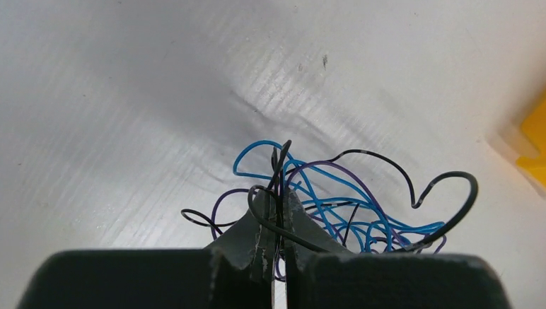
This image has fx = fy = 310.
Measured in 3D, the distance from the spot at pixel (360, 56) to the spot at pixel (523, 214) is 231 mm.
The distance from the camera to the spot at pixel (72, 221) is 165 mm.
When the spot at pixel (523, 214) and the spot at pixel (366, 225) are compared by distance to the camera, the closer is the spot at pixel (366, 225).
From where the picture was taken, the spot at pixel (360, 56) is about 157 mm away.
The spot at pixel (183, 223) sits 182 mm from the camera.
